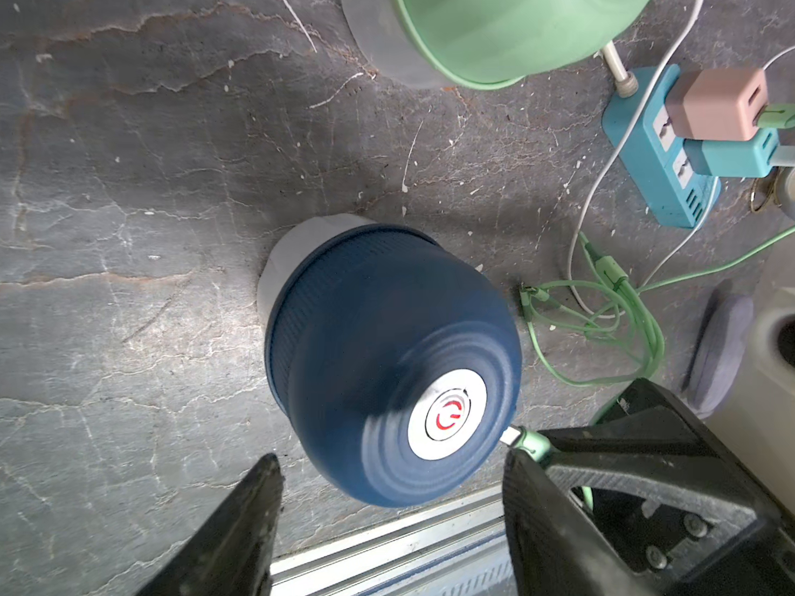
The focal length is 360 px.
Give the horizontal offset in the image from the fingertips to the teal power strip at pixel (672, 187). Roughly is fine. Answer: 9 in right.
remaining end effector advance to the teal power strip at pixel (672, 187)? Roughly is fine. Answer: 9 in.
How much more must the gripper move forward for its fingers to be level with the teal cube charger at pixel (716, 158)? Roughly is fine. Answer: Close to 9 in.
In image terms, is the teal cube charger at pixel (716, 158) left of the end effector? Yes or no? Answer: no
